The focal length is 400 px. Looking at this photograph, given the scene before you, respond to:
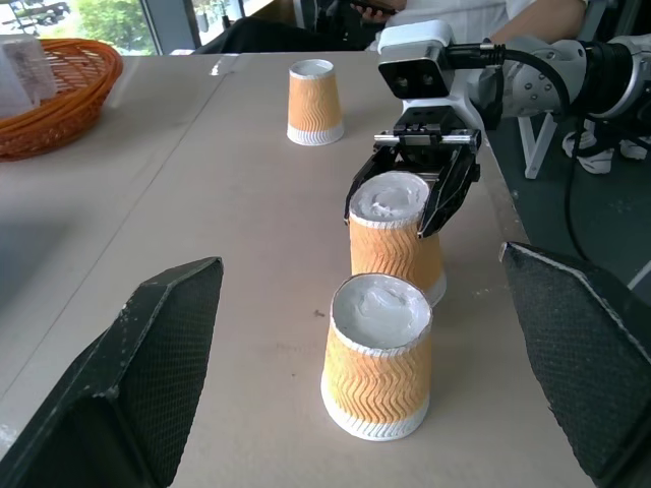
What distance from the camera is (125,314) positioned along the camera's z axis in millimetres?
68

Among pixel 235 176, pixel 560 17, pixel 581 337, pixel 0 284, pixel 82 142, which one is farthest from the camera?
pixel 560 17

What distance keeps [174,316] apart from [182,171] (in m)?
0.425

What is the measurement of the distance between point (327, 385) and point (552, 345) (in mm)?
187

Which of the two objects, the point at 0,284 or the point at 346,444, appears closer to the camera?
the point at 346,444

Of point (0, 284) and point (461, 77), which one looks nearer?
point (461, 77)

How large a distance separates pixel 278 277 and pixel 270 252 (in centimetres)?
3.0

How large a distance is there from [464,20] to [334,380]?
38.15 inches

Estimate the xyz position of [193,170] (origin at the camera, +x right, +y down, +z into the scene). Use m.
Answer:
(-0.153, -0.088, 0.464)

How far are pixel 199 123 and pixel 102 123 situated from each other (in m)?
0.138

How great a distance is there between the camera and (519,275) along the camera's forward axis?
9.4 centimetres

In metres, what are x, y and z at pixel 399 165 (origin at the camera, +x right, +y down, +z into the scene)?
(0.056, -0.062, 0.307)

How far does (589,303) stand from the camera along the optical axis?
0.225ft

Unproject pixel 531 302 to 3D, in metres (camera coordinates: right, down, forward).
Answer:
(0.046, 0.012, 0.089)

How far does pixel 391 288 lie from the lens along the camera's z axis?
0.223m

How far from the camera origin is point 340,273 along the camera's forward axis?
1.111 feet

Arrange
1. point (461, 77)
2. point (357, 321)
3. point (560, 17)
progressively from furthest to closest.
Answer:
1. point (560, 17)
2. point (461, 77)
3. point (357, 321)

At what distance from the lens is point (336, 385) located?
0.760 feet

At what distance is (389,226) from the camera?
0.246 m

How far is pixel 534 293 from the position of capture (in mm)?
87

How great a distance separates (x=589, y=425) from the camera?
0.228 ft

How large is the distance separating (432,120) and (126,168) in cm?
36.3

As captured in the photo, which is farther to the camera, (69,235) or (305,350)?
(69,235)
